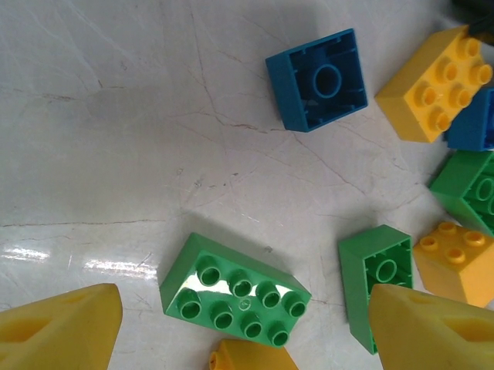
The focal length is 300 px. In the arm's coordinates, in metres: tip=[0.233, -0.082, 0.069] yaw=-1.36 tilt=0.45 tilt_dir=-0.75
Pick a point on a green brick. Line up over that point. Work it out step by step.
Green brick: pixel (217, 288)
Going straight down, the gripper lands at: (213, 257)
Error right in the image ≈ 0.002 m
Error up in the image ≈ -0.015 m
Image right, in the arm's axes = (cos(yaw), sin(yaw)) = (cos(-1.36), sin(-1.36)) = (0.209, -0.978)
Image up, in the arm's axes = (-sin(yaw), cos(yaw)) = (0.978, 0.209)
Move = error right · image right + error up · image up = 0.002 · (0.209, -0.978) + (-0.015) · (0.978, 0.209) = (-0.014, -0.005) m
Goal = tip + move = (0.233, -0.082) + (-0.014, -0.005) = (0.219, -0.087) m
Length of the move = √((-0.014)² + (-0.005)²) = 0.015 m
Already lined up (within 0.02 m)? 0.015 < 0.02, so yes
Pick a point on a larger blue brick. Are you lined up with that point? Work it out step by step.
Larger blue brick: pixel (316, 76)
Going straight down, the gripper lands at: (213, 257)
Error right in the image ≈ 0.047 m
Error up in the image ≈ 0.073 m
Image right, in the arm's axes = (cos(yaw), sin(yaw)) = (cos(-1.36), sin(-1.36)) = (0.209, -0.978)
Image up, in the arm's axes = (-sin(yaw), cos(yaw)) = (0.978, 0.209)
Move = error right · image right + error up · image up = 0.047 · (0.209, -0.978) + 0.073 · (0.978, 0.209) = (0.081, -0.031) m
Goal = tip + move = (0.233, -0.082) + (0.081, -0.031) = (0.314, -0.113) m
Length of the move = √(0.081² + (-0.031)²) = 0.087 m
Lined up (within 0.02 m)? 0.087 ≥ 0.02, so no
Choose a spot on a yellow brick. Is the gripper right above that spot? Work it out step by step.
Yellow brick: pixel (438, 82)
Going straight down, the gripper lands at: (213, 257)
Error right in the image ≈ 0.111 m
Error up in the image ≈ 0.072 m
Image right, in the arm's axes = (cos(yaw), sin(yaw)) = (cos(-1.36), sin(-1.36)) = (0.209, -0.978)
Image up, in the arm's axes = (-sin(yaw), cos(yaw)) = (0.978, 0.209)
Move = error right · image right + error up · image up = 0.111 · (0.209, -0.978) + 0.072 · (0.978, 0.209) = (0.094, -0.094) m
Goal = tip + move = (0.233, -0.082) + (0.094, -0.094) = (0.327, -0.176) m
Length of the move = √(0.094² + (-0.094)²) = 0.133 m
Lined up (within 0.02 m)? 0.133 ≥ 0.02, so no
